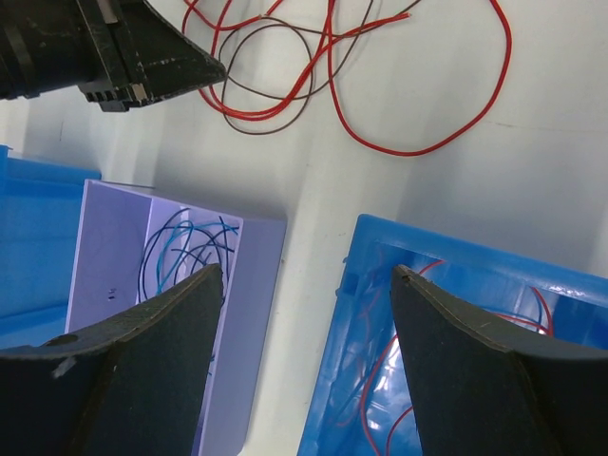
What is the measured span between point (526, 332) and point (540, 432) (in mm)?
27

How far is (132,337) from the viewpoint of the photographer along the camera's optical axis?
0.077 metres

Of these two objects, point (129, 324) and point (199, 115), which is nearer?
point (129, 324)

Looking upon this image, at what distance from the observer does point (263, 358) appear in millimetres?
339

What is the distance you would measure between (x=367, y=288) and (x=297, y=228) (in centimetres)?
13.8

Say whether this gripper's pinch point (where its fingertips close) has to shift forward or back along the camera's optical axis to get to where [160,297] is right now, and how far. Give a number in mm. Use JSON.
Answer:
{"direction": "back", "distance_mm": 43}

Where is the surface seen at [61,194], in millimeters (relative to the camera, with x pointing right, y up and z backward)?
(-252, 37, -375)

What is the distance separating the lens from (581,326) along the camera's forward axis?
239 mm

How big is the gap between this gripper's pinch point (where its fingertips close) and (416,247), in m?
0.060

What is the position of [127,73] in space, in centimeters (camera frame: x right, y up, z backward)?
(-11.3, 9.8, -23.1)

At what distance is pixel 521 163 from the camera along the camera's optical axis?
25.5 centimetres

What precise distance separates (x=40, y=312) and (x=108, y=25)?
30.9 cm

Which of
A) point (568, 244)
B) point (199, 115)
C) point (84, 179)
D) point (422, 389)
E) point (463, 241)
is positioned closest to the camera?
point (422, 389)

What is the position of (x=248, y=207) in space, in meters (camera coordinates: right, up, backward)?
(-0.055, 0.021, -0.344)

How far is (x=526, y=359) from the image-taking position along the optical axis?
0.057m

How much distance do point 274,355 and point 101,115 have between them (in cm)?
33.1

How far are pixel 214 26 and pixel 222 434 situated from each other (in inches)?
14.59

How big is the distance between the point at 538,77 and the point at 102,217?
370 mm

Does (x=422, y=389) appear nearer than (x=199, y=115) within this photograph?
Yes

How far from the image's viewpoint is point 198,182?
36.7 centimetres

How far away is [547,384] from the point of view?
5.1 cm

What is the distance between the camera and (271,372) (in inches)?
13.24

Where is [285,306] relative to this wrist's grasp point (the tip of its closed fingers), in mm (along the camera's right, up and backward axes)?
(-19, -51, -180)

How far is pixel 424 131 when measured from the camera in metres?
0.281

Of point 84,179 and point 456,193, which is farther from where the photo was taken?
point 84,179

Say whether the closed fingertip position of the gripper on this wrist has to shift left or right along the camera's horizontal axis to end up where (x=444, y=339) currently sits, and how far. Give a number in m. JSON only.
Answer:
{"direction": "right", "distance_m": 0.034}

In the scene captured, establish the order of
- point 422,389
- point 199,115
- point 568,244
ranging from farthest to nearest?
1. point 199,115
2. point 568,244
3. point 422,389
